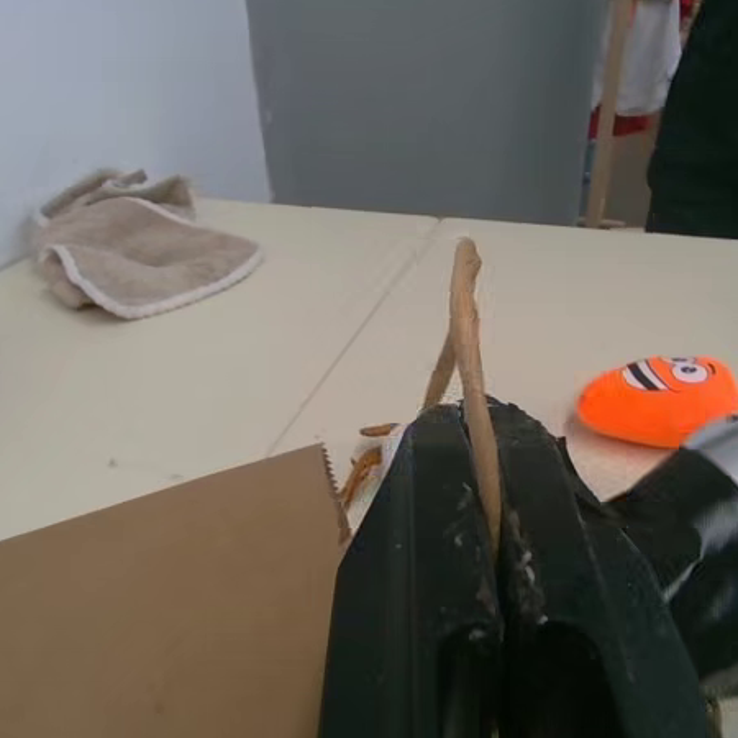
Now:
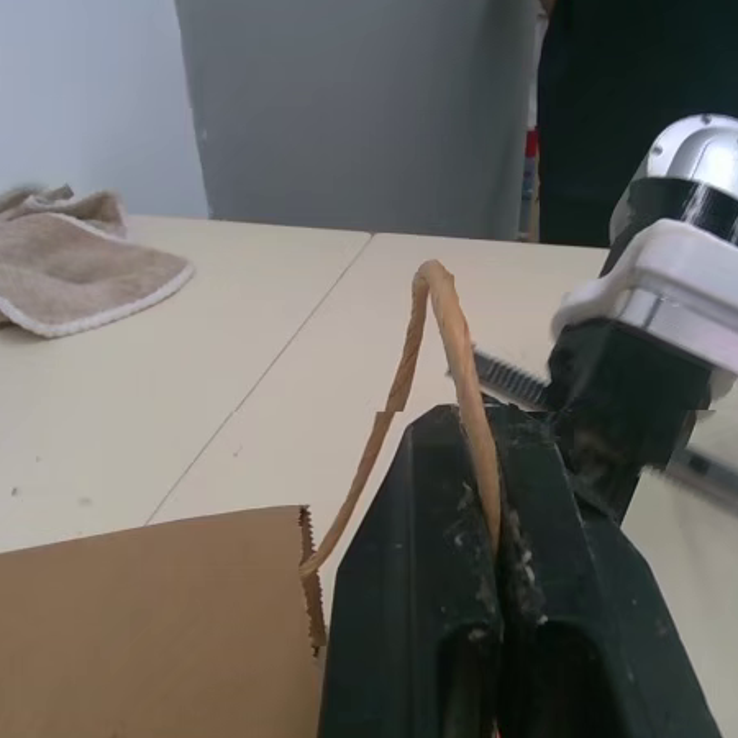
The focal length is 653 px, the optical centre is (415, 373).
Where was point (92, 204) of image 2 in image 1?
[165, 188]
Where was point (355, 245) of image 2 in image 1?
[421, 230]
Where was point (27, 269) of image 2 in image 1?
[106, 252]
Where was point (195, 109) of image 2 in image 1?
[262, 93]
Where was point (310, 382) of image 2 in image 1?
[382, 368]
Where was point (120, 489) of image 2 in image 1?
[202, 468]
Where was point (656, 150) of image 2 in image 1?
moved
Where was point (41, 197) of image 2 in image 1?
[118, 181]
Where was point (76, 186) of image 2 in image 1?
[149, 170]
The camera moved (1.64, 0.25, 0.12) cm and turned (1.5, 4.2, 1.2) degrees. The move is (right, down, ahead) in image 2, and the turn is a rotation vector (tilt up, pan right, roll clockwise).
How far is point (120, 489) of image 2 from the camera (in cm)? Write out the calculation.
Match in image 1: (202, 468)
Lens distortion: small
With the camera's turn undone = (202, 468) rotated by (-1.5, -4.2, -1.2) degrees = (149, 493)
Shift in x = 149 − 120 = 29 px
Pixels from centre = 149 − 415 = -266 px
Depth = (focal length × move right − pixels from centre × move ahead) / shift = (653 × 1.64 − (-266) × 0.12) / 29 = (1070.92 − (-31.92)) / 29 = 1102.84 / 29 = 38.0 cm
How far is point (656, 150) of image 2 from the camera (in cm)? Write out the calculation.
Match in image 1: it moved, so can't triangulate
Depth ≈ 24.9 cm
